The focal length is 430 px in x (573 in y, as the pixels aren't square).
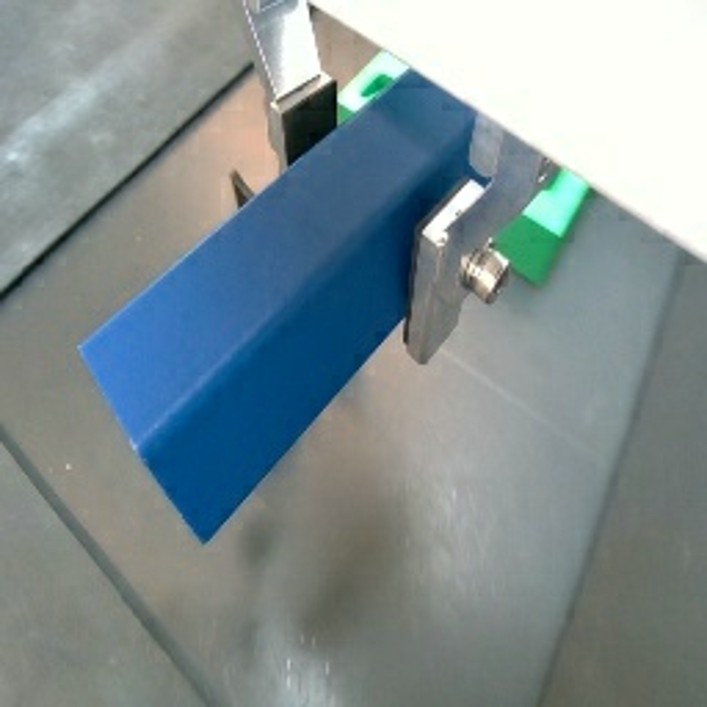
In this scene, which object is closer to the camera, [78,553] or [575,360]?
[78,553]

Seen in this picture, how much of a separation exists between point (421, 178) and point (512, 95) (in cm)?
5.2

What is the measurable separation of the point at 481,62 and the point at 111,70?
0.511 metres

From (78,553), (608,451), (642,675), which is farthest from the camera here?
(608,451)

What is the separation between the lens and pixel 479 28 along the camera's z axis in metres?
0.061

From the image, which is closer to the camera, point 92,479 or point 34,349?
point 92,479

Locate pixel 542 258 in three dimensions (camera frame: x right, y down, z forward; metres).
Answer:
(0.165, -0.060, 0.359)

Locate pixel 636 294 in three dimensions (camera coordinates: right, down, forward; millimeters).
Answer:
(253, -39, 371)

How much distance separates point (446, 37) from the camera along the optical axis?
65 millimetres

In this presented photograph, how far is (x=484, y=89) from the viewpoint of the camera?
0.064 metres

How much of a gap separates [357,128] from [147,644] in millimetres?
262

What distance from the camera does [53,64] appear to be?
42.5 centimetres

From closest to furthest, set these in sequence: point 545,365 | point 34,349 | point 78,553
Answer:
point 78,553 < point 545,365 < point 34,349

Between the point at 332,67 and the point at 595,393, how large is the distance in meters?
0.411

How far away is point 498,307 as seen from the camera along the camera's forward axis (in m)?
0.372

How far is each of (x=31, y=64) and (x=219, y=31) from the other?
0.656 ft

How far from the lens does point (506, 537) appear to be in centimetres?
29.3

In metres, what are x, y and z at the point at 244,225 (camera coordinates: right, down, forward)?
(-0.025, -0.024, 0.107)

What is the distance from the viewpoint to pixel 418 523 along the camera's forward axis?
0.299 meters

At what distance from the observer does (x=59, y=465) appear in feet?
1.081

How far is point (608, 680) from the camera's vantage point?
0.230 metres

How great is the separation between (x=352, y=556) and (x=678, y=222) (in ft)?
0.883

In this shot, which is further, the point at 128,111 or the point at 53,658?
the point at 128,111
